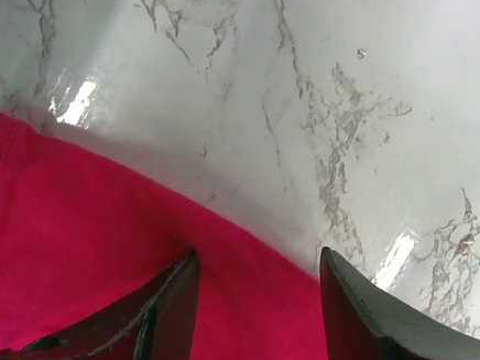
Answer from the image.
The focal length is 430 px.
How far are you from the pink cloth at column 39, row 231? Measure from the fingertips. [centimeters] Digits only.
Answer: 7
